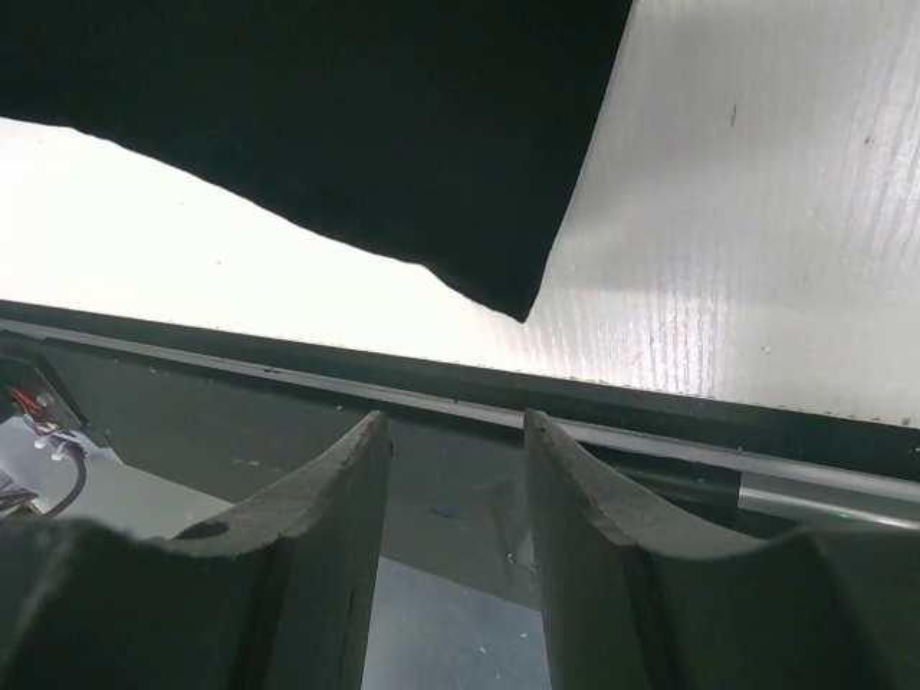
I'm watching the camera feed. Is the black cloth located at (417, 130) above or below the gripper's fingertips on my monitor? Above
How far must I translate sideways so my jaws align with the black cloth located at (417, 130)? Left 1cm
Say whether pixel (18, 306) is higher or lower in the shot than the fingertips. Higher
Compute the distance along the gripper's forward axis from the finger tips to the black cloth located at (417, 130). 7cm
